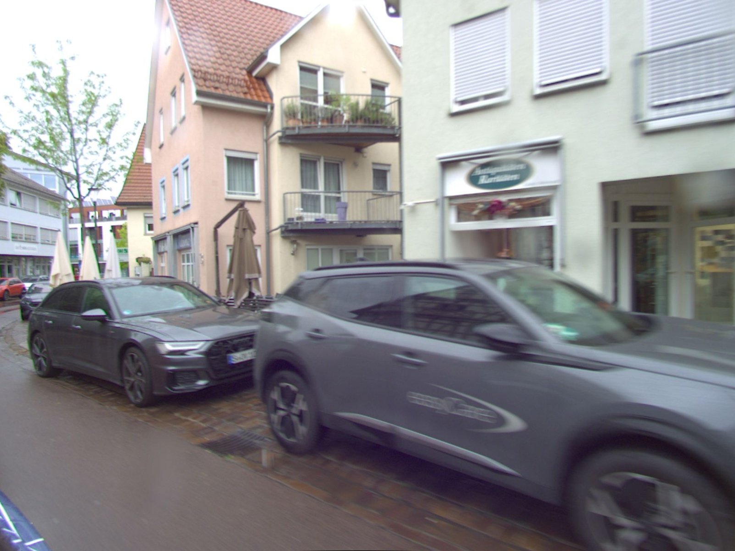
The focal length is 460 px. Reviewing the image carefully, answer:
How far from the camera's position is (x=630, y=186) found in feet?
25.2

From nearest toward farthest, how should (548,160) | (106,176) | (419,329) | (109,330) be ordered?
1. (419,329)
2. (109,330)
3. (548,160)
4. (106,176)

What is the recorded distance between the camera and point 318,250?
47.9 ft

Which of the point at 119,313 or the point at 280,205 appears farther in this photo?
the point at 280,205

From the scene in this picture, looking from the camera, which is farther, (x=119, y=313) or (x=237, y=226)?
(x=237, y=226)

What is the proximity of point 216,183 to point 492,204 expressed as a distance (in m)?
8.88

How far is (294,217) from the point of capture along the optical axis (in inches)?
538

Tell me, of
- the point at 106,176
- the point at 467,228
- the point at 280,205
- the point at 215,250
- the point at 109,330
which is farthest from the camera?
the point at 280,205

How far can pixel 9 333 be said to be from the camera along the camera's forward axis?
13784mm

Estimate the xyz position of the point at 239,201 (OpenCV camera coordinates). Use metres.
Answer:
(-3.84, -2.15, 13.67)

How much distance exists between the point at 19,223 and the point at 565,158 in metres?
45.6

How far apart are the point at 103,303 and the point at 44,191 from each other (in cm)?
4987

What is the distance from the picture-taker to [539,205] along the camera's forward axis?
703 centimetres

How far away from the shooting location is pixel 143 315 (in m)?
7.23

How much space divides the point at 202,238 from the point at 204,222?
17.3 inches

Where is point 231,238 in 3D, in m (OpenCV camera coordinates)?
(-4.04, -1.06, 13.52)

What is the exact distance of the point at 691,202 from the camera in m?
7.78

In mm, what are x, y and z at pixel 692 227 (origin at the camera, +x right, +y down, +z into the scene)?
(5432, -778, 7769)

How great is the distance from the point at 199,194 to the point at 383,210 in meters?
5.97

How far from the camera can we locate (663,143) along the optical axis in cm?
597

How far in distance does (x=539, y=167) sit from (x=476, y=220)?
123cm

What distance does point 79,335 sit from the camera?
6051 mm

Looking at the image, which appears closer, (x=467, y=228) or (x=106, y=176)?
(x=467, y=228)
